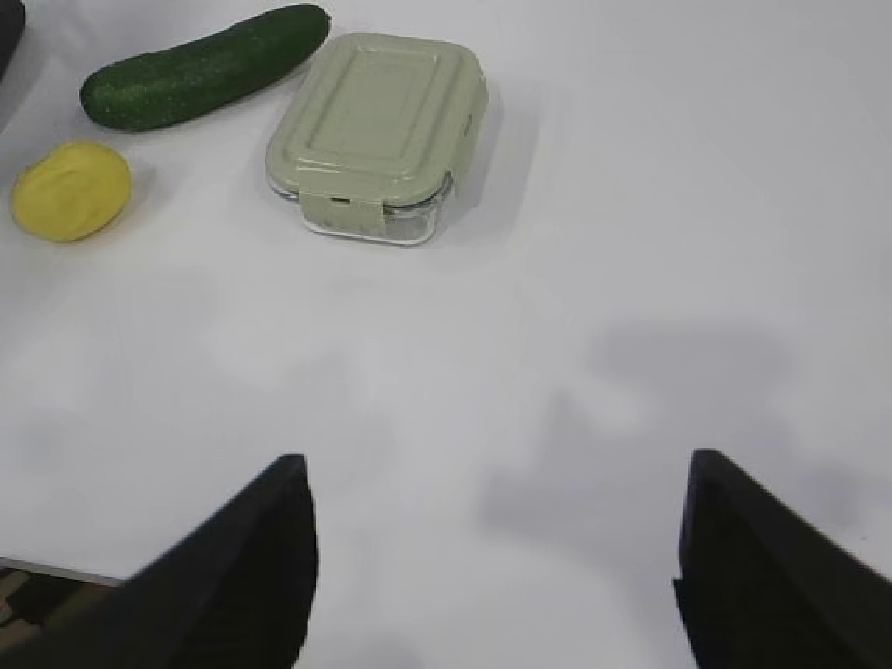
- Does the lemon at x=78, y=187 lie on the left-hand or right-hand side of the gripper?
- Left.
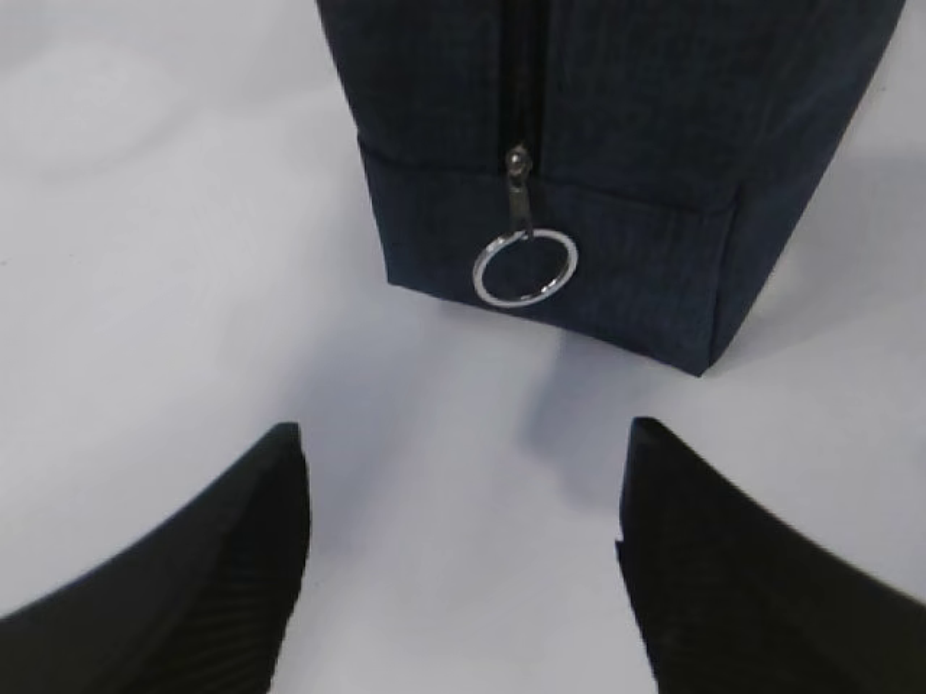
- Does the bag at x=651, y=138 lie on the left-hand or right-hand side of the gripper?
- Right.
